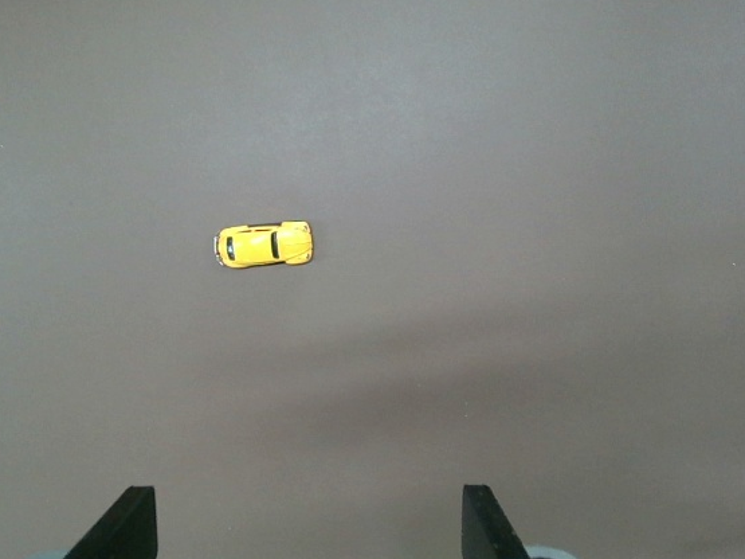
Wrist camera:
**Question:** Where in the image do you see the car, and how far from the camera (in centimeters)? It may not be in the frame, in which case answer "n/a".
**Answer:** (262, 245), 56.4 cm

